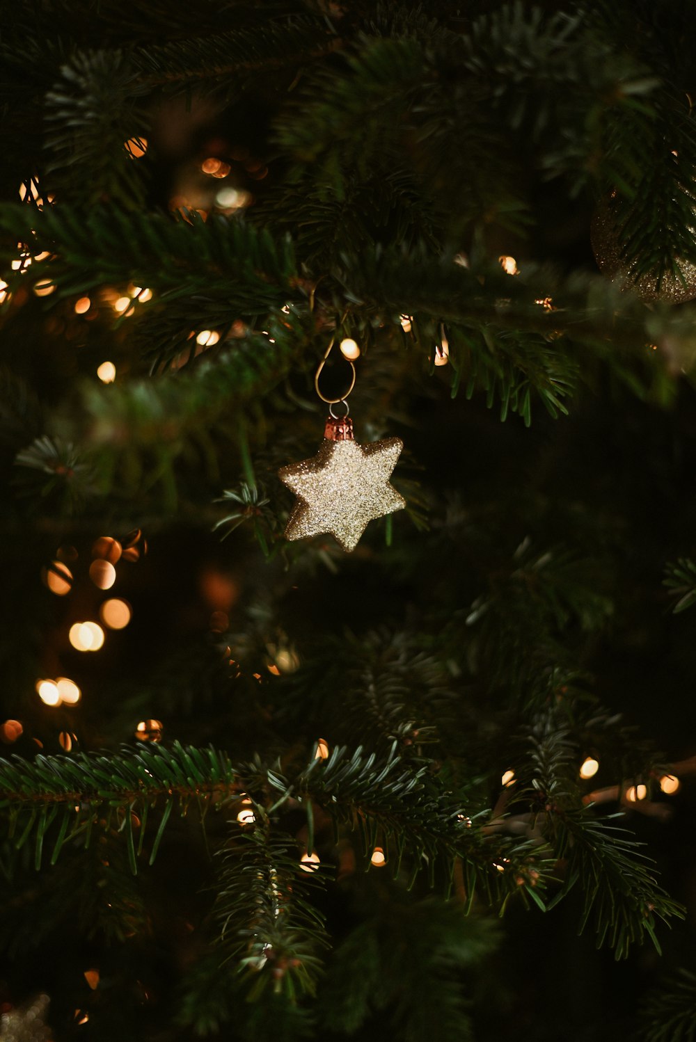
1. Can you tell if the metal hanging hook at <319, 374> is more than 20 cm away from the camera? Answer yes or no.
yes
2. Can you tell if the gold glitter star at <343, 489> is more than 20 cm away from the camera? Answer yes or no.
yes
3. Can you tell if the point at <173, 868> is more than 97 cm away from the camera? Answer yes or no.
no
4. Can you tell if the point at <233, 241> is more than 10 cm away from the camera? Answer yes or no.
yes
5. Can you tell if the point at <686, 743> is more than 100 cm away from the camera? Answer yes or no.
no
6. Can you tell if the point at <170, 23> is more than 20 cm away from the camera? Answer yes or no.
yes
